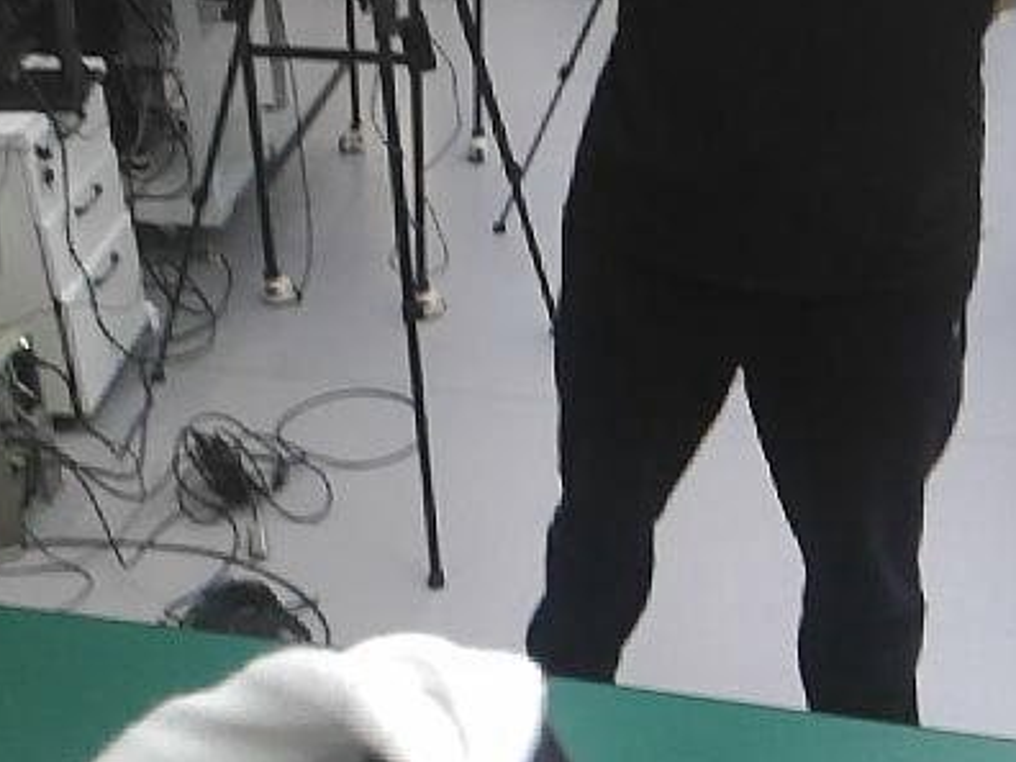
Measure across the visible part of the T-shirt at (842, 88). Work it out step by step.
Physical size ≈ 30.6 cm
Edge pixels: (611, 52), (983, 111)
Size in pixels = √((983 − 611)² + (111 − 52)²) = 377 px
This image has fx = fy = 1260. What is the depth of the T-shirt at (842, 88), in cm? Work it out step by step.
Distance = focal length × physical size / size in pixels = 1260 × 30.6 / 377 = 102.3 cm
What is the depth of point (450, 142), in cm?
380.2
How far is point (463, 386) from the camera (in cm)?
269.4
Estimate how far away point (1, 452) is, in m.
2.182
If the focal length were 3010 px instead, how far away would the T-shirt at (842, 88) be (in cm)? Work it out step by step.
Distance = focal length × physical size / size in pixels = 3010 × 30.6 / 377 = 244.3 cm
